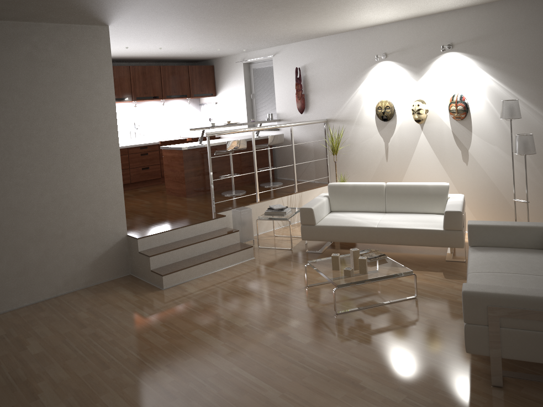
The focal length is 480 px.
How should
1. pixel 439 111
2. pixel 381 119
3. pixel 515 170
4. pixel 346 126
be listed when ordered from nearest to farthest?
pixel 515 170 → pixel 439 111 → pixel 381 119 → pixel 346 126

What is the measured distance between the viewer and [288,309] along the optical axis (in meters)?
4.45

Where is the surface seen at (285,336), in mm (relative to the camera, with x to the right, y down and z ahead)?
(111, 1017, 3980)

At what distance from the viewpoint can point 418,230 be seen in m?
5.24

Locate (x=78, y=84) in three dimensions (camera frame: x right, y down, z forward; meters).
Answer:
(-2.05, -1.25, 4.99)

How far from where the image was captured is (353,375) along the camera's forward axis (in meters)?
3.39

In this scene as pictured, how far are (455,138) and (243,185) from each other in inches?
141

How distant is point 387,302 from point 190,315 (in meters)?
1.74

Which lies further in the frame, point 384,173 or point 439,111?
point 384,173

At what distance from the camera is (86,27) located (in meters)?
4.95

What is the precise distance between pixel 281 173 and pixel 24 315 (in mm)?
4922

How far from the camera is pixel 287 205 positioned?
23.7 ft

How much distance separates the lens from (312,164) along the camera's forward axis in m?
8.06

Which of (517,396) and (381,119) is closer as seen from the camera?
(517,396)

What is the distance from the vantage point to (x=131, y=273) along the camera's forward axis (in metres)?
5.66

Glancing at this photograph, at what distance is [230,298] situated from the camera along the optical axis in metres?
4.78

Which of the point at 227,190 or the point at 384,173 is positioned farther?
the point at 227,190

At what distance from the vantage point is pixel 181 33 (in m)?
6.01

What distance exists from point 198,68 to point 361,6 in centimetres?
495

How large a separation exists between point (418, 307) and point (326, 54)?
14.6 ft

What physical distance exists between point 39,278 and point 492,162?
17.1 feet

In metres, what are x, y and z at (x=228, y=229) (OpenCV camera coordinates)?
(-0.53, 0.31, 6.10)

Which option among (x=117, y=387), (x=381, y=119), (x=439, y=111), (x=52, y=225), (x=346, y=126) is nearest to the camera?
(x=117, y=387)
